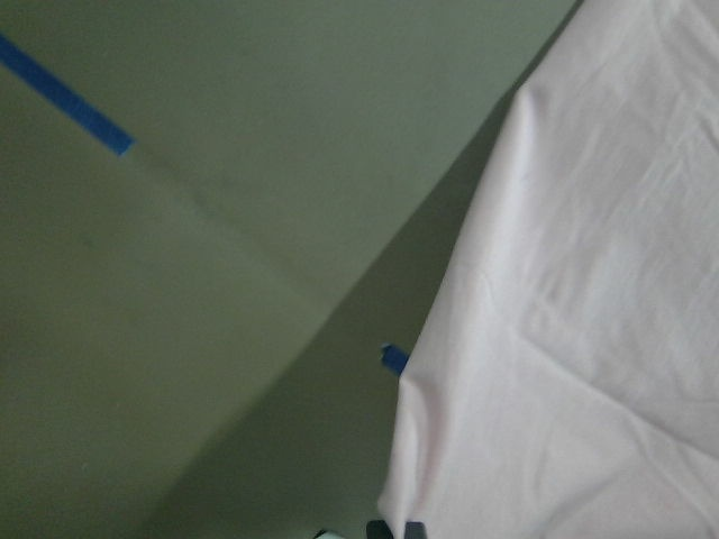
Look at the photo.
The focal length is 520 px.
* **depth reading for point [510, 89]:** 23.6cm
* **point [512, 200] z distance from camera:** 23.8cm
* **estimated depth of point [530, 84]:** 23.6cm
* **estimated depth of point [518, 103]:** 23.7cm
